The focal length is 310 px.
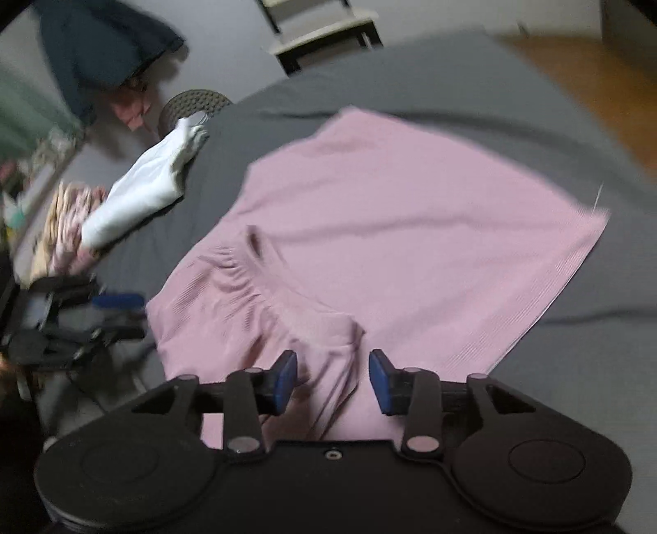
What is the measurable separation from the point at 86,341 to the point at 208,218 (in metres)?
0.184

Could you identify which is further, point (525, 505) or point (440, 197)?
point (440, 197)

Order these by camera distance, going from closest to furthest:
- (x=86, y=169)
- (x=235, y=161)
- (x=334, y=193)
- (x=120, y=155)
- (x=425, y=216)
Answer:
(x=425, y=216), (x=334, y=193), (x=235, y=161), (x=86, y=169), (x=120, y=155)

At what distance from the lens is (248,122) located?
15.36 inches

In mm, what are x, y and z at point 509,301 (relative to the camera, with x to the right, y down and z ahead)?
(102, 8, 156)

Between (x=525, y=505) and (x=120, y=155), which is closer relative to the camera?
(x=525, y=505)

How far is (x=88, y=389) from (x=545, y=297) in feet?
1.533

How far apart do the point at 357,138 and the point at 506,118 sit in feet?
0.485

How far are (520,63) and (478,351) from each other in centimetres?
35.7

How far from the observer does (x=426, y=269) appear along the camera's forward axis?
187 mm

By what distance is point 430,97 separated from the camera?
26.6cm

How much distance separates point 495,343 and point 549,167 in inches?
6.01

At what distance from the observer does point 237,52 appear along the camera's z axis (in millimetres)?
1157

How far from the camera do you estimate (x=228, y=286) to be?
0.707 feet

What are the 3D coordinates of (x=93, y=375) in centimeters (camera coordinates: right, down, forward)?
(-29.9, 10.9, 28.0)

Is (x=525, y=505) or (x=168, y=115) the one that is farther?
(x=168, y=115)

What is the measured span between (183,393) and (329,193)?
8.17 inches

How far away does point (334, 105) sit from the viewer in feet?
1.059

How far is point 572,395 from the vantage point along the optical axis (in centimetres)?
11.8

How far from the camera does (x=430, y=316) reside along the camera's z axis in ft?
0.561

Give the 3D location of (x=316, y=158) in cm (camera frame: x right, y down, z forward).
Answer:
(-1.6, -12.6, 27.8)

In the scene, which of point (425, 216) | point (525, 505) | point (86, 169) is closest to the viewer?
point (525, 505)

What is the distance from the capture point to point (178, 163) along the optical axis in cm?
35.3
